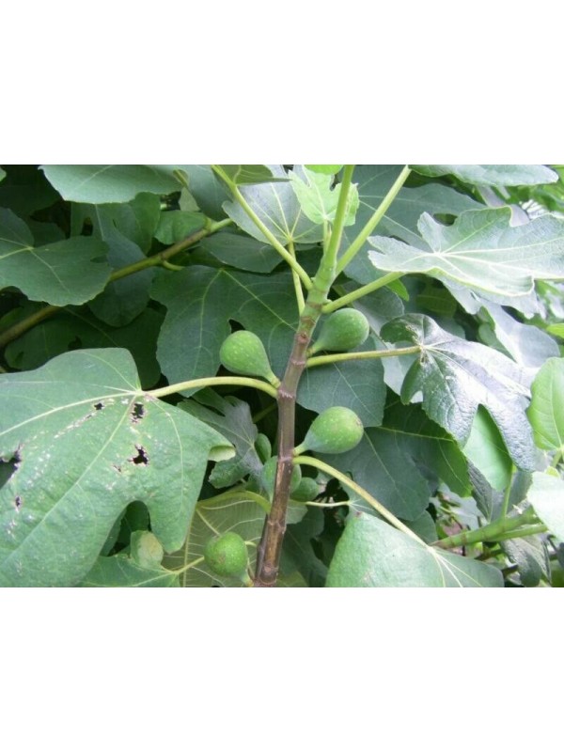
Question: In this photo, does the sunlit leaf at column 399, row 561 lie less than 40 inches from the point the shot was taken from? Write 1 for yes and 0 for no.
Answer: 1

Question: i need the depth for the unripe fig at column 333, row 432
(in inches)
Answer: About 27.6 inches.

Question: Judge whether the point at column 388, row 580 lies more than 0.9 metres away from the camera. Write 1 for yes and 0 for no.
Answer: 0

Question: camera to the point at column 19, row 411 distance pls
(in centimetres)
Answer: About 66.3 centimetres.

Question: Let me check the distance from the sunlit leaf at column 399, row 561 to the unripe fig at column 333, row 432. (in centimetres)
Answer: About 9.8 centimetres.

